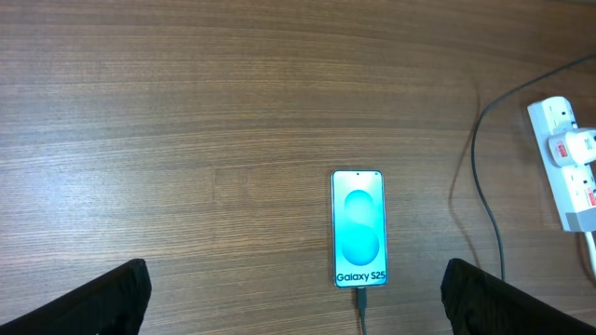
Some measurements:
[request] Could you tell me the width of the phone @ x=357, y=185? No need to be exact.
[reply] 7 cm
